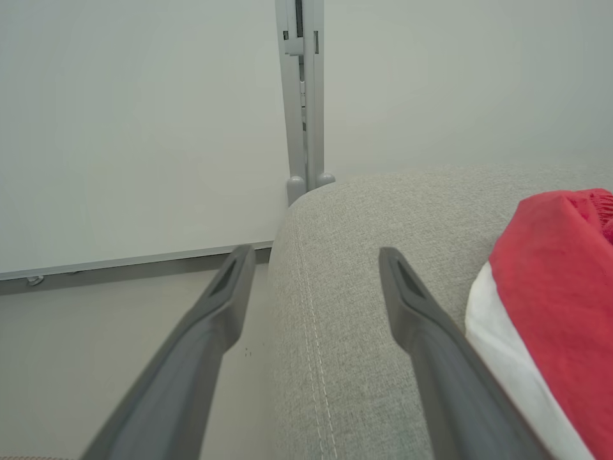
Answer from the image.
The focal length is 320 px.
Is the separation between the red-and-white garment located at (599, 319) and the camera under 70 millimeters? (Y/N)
N

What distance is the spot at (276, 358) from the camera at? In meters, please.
The spot at (276, 358) sits about 0.252 meters away.

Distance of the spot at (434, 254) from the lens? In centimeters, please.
I'd say 24.1 centimeters.

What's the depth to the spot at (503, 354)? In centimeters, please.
Estimated at 13.1 centimeters.

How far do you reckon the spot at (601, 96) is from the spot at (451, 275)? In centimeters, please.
About 78.7 centimeters, straight-line.

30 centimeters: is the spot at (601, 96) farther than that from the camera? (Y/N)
Y

